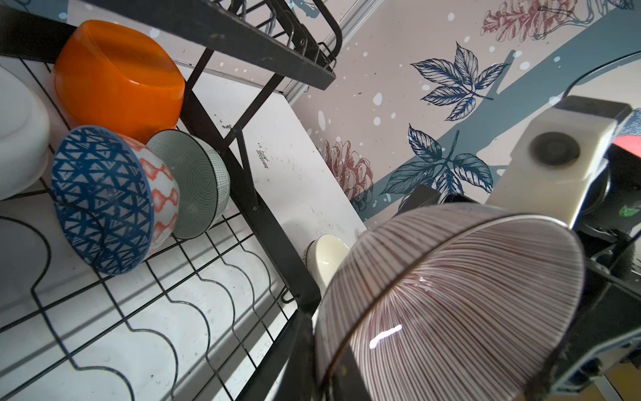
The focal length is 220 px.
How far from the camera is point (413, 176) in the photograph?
0.70 metres

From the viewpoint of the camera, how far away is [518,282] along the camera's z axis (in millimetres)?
109

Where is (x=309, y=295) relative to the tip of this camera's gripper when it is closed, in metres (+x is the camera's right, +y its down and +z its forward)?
(-0.014, 0.086, 0.236)

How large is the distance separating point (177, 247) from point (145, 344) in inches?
3.70

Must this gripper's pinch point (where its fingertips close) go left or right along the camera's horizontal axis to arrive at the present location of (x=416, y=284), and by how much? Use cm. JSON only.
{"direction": "right", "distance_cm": 5.5}

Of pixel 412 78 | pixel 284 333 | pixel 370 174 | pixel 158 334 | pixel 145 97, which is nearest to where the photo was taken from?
pixel 158 334

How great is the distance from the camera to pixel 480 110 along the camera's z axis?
592 mm

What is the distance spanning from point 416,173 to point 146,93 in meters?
0.67

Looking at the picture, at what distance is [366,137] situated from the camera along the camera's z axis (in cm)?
74.4

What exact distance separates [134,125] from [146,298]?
0.18m

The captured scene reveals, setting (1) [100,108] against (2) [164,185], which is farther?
(1) [100,108]

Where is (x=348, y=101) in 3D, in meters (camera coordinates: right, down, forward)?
(0.096, -0.290, 0.747)

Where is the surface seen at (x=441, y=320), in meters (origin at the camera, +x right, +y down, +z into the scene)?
(0.068, 0.066, 0.126)

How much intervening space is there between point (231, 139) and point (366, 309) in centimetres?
30.1

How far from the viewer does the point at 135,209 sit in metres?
0.23

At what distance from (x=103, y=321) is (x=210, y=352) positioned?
101 millimetres

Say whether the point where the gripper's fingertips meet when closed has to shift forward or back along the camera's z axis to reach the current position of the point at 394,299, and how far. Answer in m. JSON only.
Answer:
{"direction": "forward", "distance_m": 0.030}

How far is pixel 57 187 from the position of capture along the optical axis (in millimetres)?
200

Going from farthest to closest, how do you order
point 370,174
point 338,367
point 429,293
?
point 370,174
point 429,293
point 338,367

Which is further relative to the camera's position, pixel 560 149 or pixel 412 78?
pixel 412 78

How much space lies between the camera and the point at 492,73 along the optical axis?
56.8cm

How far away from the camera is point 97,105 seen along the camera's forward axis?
0.23 meters

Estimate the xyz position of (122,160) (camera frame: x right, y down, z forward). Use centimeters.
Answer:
(-19.3, -3.2, 22.0)

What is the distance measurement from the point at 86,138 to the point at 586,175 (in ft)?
1.15

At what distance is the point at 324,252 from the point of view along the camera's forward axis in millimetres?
386

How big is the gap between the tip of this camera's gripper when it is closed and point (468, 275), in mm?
84

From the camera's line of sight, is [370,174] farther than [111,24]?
Yes
